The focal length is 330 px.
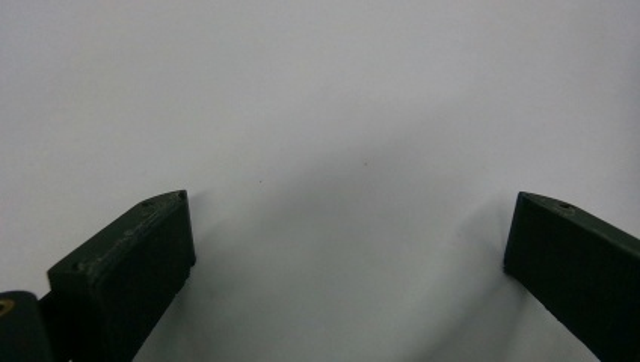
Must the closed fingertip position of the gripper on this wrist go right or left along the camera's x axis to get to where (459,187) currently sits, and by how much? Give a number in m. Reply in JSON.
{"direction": "right", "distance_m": 0.037}

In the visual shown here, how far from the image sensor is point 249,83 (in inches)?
5.16

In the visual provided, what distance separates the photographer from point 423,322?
0.092m

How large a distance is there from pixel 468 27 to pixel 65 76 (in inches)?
6.79

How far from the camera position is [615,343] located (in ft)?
0.206

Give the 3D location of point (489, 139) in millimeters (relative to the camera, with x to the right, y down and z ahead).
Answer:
(61, -15, 117)

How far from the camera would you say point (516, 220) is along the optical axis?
83 millimetres

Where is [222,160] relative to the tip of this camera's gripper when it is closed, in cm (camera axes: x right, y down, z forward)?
(-4.4, -1.5, 0.2)

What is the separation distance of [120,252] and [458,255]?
0.292 ft

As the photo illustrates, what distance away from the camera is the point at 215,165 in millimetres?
115

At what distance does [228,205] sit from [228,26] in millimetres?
87

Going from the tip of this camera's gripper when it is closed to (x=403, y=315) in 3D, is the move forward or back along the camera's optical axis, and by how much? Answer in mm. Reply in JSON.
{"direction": "back", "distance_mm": 20}

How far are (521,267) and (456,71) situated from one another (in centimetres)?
8.3

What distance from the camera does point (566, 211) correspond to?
0.074m

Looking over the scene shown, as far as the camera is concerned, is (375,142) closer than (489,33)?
Yes

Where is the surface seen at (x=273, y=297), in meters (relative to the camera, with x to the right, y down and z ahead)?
(-0.014, 0.034, 0.096)

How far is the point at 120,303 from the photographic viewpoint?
6.0 cm

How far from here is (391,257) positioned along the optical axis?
0.328 ft

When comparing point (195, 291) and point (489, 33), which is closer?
point (195, 291)

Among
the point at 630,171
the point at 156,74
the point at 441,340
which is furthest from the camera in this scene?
the point at 156,74

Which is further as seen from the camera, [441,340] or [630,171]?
[630,171]

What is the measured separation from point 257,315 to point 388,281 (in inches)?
1.56

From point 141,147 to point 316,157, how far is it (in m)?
0.064

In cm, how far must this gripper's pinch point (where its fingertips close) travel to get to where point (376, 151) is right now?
2.1

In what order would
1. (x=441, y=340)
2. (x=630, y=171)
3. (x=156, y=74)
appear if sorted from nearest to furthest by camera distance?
1. (x=441, y=340)
2. (x=630, y=171)
3. (x=156, y=74)

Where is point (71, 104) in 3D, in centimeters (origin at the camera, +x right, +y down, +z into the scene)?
(-9.8, -3.0, 12.8)

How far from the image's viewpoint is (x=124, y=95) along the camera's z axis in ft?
0.426
